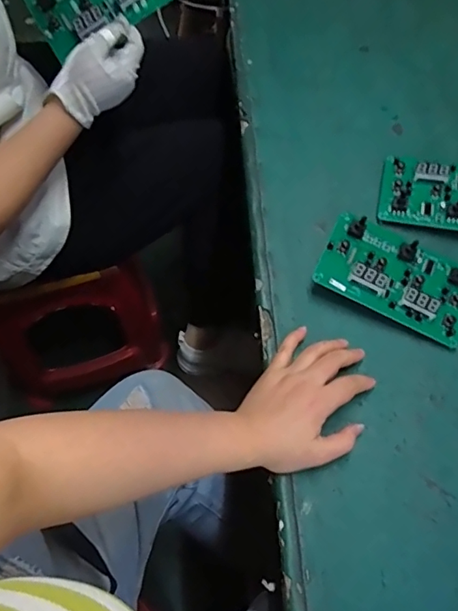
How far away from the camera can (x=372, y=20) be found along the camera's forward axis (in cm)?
76.9

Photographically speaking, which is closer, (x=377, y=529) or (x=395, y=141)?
(x=377, y=529)

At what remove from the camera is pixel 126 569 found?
549mm

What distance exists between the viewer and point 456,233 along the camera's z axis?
0.59 m

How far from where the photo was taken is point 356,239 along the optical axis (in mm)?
550

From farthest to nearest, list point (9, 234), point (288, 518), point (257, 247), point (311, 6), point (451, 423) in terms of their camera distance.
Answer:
point (311, 6) → point (9, 234) → point (257, 247) → point (451, 423) → point (288, 518)

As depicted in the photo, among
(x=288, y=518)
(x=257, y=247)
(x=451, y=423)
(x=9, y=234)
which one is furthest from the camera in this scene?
(x=9, y=234)

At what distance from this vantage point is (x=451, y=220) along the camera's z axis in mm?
581

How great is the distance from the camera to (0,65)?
590 millimetres

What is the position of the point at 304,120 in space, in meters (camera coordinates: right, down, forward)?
(0.099, -0.241, 0.669)

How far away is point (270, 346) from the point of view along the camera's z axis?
20.17 inches

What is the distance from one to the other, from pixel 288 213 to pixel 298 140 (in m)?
0.12

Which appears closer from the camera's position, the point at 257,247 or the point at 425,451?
the point at 425,451

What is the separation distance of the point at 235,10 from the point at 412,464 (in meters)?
0.69

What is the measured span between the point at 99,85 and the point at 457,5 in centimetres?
56.8

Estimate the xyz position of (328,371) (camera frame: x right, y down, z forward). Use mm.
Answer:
(94, 64, 467)

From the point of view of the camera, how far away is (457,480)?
0.46 meters

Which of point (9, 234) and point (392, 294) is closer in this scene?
point (392, 294)

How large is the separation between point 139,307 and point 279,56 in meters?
0.57

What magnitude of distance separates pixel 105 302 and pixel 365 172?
1.721 ft

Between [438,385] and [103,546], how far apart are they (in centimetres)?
40.8

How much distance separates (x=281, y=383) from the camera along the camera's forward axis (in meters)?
0.46

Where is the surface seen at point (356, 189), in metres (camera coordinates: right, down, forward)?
(0.157, -0.141, 0.622)
